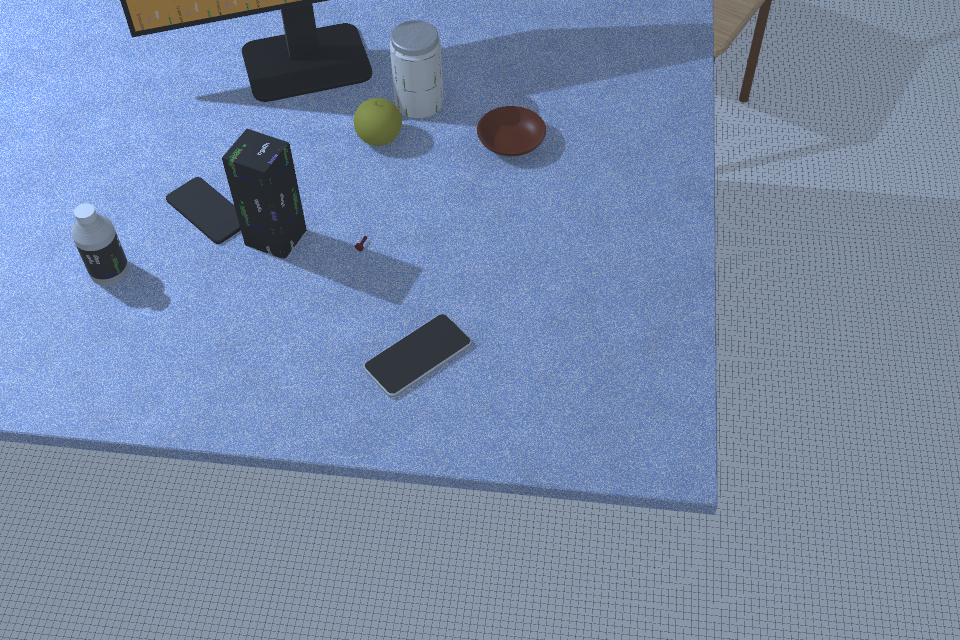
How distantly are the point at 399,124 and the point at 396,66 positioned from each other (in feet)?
0.318

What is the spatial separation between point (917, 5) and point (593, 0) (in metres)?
1.864

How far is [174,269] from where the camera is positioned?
175.3 centimetres

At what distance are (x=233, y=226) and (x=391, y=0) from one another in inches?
25.15

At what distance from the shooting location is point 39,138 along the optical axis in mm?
1938

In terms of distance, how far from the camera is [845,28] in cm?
348.7

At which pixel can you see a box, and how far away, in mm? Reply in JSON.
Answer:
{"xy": [265, 193], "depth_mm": 1648}

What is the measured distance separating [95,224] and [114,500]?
103.7cm

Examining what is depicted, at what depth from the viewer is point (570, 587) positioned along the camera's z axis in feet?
7.749

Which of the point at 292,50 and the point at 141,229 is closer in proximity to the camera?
the point at 141,229

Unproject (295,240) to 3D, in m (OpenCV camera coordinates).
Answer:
(-0.294, -0.127, 1.774)

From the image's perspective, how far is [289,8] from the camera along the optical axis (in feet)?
6.423

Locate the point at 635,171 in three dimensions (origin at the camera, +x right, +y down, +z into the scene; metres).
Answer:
(0.262, -0.250, 1.875)

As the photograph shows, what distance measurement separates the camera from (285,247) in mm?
1750

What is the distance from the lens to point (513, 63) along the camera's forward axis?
204.7 cm

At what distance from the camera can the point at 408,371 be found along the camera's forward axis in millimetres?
1620

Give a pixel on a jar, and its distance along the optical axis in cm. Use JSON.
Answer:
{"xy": [416, 69], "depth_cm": 186.5}

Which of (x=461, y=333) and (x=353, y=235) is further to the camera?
(x=353, y=235)

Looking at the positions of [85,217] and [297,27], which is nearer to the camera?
[85,217]
